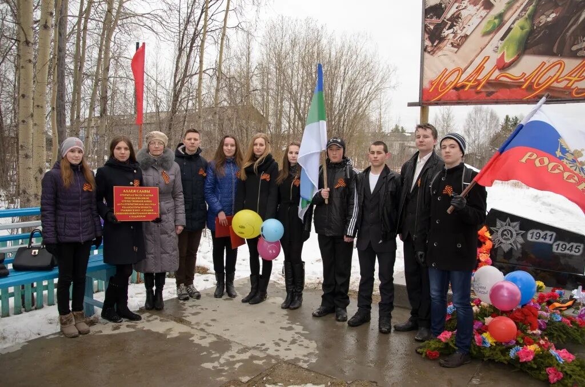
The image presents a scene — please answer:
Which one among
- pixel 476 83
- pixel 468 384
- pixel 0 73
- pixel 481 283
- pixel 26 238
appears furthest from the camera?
pixel 0 73

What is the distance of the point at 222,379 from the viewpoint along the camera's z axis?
3.44 metres

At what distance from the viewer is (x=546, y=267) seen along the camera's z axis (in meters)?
5.46

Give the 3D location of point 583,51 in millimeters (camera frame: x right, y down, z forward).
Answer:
(4529, -2222, 6266)

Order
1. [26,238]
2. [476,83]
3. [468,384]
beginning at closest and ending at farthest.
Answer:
1. [468,384]
2. [26,238]
3. [476,83]

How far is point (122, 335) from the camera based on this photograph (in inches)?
170

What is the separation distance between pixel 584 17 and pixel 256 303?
6.62m

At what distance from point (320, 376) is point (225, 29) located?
12.1m

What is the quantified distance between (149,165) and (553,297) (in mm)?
5066

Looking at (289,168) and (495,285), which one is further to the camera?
(289,168)

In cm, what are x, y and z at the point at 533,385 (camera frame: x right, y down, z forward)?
(208, 166, 347)

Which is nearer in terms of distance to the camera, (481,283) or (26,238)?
(481,283)

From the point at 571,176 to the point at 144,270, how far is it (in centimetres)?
460

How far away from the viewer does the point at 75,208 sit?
4129mm

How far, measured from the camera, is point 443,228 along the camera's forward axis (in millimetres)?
3811

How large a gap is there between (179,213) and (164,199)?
0.87ft

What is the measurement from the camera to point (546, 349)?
363 centimetres

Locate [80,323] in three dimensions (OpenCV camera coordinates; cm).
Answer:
(-229, 141, 434)

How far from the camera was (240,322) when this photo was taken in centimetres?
482

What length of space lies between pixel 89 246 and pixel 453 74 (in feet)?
20.3

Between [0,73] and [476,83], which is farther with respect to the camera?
[0,73]

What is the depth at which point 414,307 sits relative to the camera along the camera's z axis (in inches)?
184

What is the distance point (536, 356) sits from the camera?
3607mm
